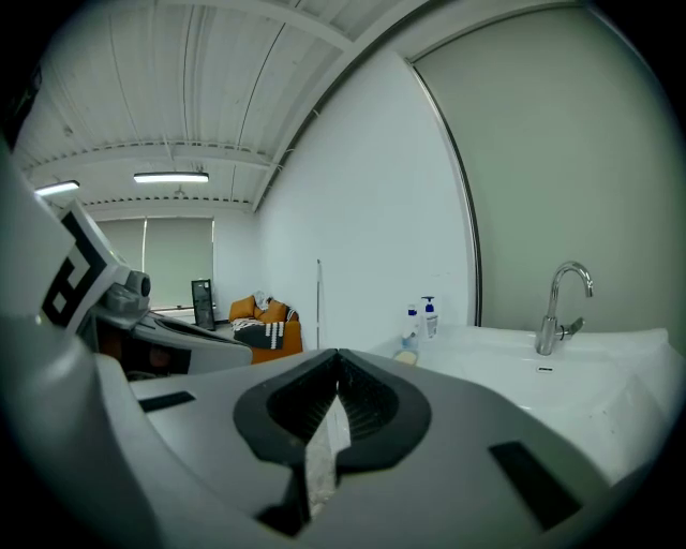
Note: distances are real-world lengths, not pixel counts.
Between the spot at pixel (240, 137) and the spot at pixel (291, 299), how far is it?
~7.5 feet

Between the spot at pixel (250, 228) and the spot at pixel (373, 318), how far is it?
~12.7 feet

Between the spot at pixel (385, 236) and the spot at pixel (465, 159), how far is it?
~1.9 feet

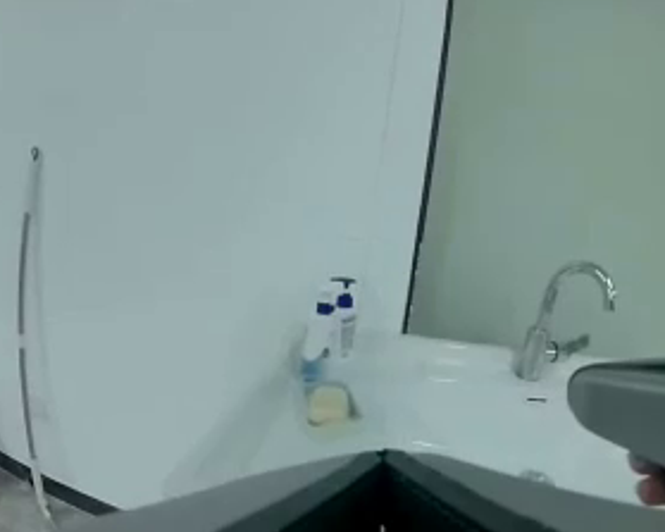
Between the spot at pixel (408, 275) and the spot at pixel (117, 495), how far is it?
~3.7 feet

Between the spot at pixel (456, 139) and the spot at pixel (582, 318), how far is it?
~2.0 feet

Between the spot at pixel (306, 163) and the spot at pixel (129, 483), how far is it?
~3.5 feet

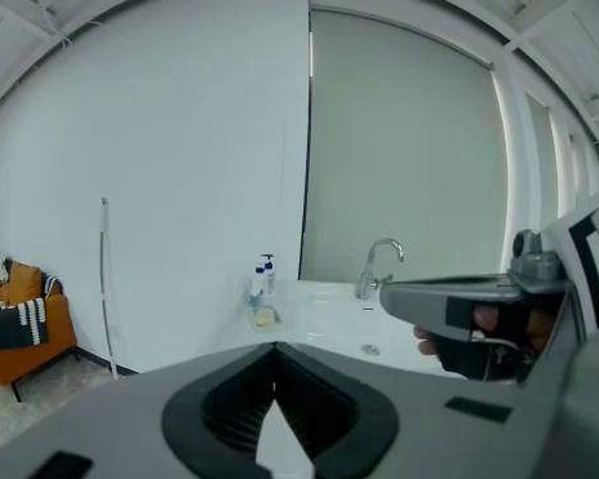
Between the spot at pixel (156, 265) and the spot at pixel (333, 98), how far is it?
~4.2 feet

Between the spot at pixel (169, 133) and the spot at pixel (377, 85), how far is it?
~3.8 feet

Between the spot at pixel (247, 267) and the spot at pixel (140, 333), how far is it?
~2.5 feet

